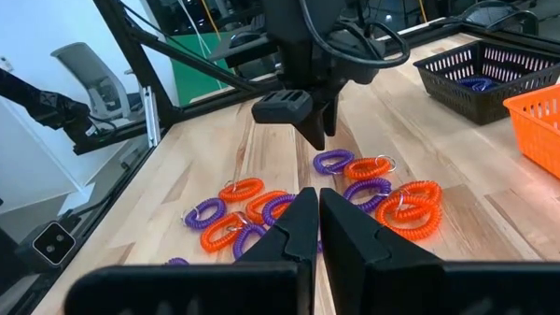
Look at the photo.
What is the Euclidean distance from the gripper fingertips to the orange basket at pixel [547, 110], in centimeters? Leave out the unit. 30.9
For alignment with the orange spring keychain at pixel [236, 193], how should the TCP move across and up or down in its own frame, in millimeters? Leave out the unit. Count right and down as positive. [-83, 143]
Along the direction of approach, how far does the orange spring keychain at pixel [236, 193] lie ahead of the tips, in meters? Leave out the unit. 0.261
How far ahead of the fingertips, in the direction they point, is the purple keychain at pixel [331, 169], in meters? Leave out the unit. 0.252
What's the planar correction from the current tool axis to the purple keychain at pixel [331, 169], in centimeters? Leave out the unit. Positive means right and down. [4.1, 10.4]
